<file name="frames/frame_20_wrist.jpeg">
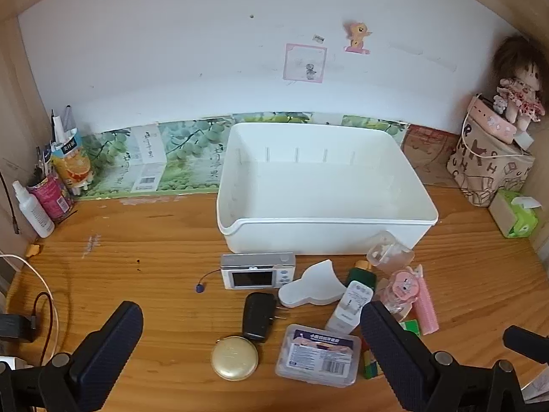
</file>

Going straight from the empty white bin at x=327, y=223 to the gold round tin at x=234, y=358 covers 19.0 centimeters.
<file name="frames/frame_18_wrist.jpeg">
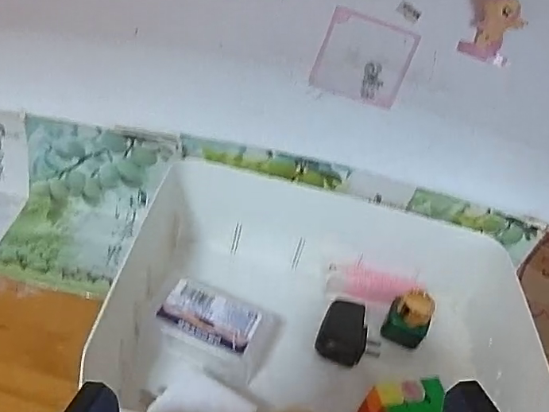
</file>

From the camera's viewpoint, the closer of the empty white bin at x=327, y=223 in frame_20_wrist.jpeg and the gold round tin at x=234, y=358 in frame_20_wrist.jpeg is the gold round tin.
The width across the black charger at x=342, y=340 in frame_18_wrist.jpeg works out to 3.9 centimeters.
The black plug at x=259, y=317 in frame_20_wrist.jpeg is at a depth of 29.1 centimeters.
